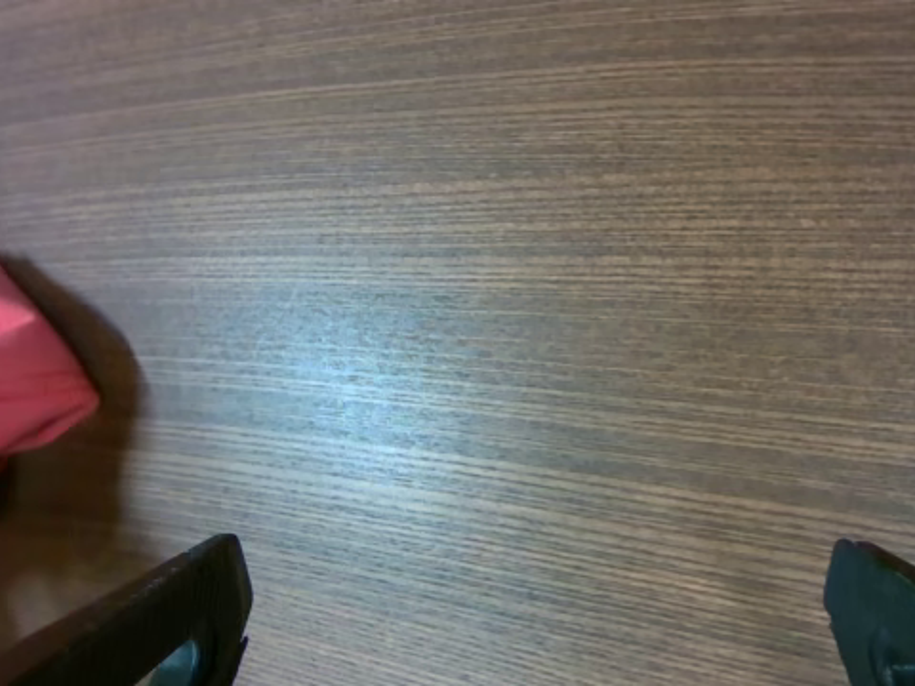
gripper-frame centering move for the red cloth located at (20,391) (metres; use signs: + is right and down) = -0.201, 0.042
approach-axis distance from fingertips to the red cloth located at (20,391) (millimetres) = 129
